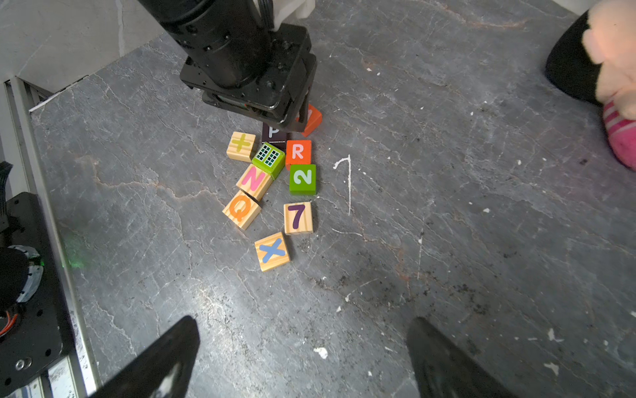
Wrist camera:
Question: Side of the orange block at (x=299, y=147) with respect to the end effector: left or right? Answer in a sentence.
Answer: That's left.

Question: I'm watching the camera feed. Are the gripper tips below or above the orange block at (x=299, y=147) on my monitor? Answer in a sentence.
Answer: In the camera image, the gripper tips are below the orange block at (x=299, y=147).

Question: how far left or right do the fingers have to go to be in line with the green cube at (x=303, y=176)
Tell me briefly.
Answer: 0.5 cm left, more or less.

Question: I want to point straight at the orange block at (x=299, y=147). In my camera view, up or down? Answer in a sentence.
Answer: Shift up, then it points at the orange block at (x=299, y=147).

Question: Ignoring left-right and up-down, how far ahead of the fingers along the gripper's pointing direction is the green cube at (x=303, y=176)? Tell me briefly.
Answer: Estimated 16.8 cm.

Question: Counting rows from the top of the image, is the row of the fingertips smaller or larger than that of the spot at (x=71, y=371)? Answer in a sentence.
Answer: The row number is smaller for the fingertips.

